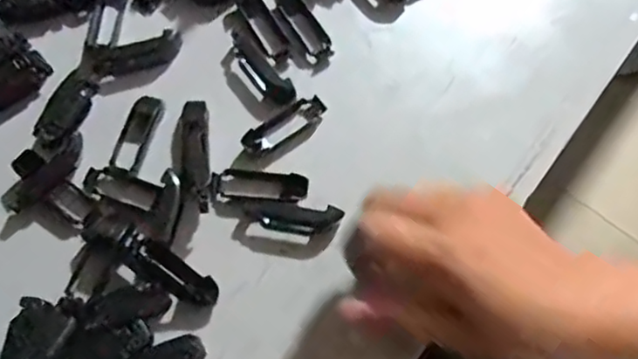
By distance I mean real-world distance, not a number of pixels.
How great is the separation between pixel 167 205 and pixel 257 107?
81mm

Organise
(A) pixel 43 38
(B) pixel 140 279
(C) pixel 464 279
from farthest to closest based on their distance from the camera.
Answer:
1. (A) pixel 43 38
2. (B) pixel 140 279
3. (C) pixel 464 279

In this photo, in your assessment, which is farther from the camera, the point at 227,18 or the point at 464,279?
the point at 227,18

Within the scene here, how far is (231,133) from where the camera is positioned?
14.47 inches

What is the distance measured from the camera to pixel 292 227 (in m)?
0.353

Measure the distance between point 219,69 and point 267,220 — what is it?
102 mm

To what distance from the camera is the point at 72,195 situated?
1.138 feet

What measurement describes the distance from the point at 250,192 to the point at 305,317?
77 millimetres

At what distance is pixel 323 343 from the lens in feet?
1.095

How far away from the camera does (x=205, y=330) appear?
0.331 m

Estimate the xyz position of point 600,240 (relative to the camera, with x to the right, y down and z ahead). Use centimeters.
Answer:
(42.4, 9.2, 94.1)

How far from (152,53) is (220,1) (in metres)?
0.056

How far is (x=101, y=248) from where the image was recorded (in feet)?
1.089

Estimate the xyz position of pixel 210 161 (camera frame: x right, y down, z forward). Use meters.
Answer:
(-0.064, -0.011, 0.360)

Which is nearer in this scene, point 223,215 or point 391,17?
point 223,215

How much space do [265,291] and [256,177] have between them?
6.5 centimetres

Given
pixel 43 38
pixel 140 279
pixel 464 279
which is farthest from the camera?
pixel 43 38

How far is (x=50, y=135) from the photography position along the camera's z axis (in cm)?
34.9

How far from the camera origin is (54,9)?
38.5 cm

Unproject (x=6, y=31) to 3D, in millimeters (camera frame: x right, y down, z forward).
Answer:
(-194, -92, 378)

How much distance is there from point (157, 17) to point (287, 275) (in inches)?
7.22

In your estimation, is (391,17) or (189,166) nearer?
(189,166)

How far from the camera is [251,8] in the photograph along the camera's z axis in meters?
0.393
